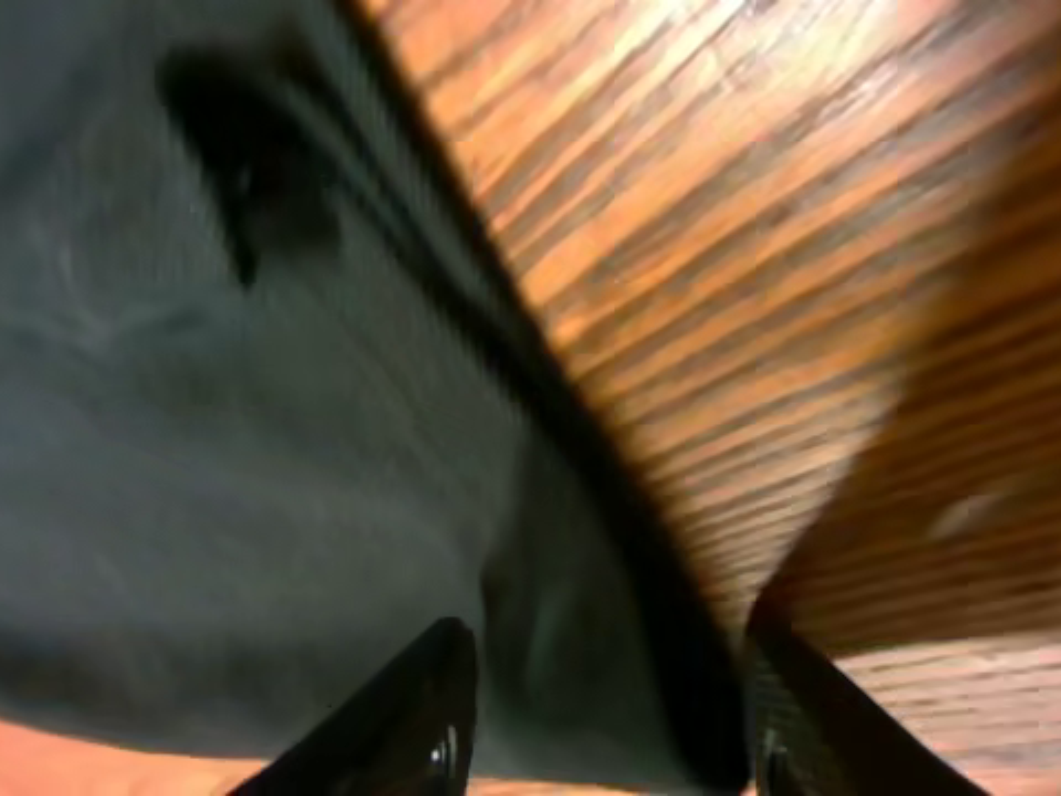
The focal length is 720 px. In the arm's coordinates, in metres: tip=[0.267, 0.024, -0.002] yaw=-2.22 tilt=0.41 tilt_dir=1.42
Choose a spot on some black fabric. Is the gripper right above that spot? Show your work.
Black fabric: pixel (264, 461)
Where the gripper would land: (620, 628)
Gap right in the picture ≈ -0.058 m
Gap up in the picture ≈ 0.012 m
Picture right, in the arm's axes = (cos(yaw), sin(yaw)) = (cos(-2.22), sin(-2.22)) = (-0.605, -0.797)
Picture up, in the arm's axes = (-sin(yaw), cos(yaw)) = (0.797, -0.605)
Move = gap right · picture right + gap up · picture up = -0.058 · (-0.605, -0.797) + 0.012 · (0.797, -0.605) = (0.045, 0.039) m
New position = tip + move = (0.267, 0.024) + (0.045, 0.039) = (0.312, 0.063) m
Length of the move = √(0.045² + 0.039²) = 0.060 m
Lined up (within 0.02 m)? 0.060 ≥ 0.02, so no
